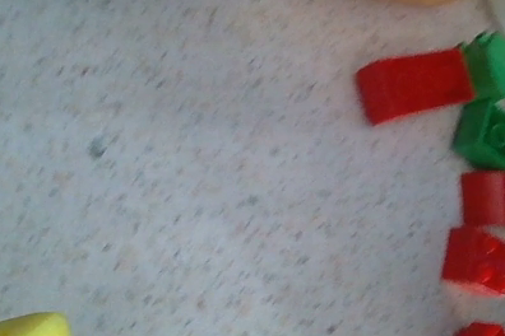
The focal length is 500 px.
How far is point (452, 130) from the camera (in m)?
0.305
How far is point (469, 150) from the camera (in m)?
0.290
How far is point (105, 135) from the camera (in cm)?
20.4
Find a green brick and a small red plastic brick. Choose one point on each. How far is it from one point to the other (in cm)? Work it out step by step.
Green brick: pixel (487, 131), depth ≈ 29.0 cm
Small red plastic brick: pixel (397, 87), depth ≈ 25.6 cm
Gap across the image ≈ 6.5 cm
Depth gap = 29.0 − 25.6 = 3.4 cm
Straight-line distance = √(gap across the image² + depth gap²) = √(6.5² + 3.4²) = 7.3 cm
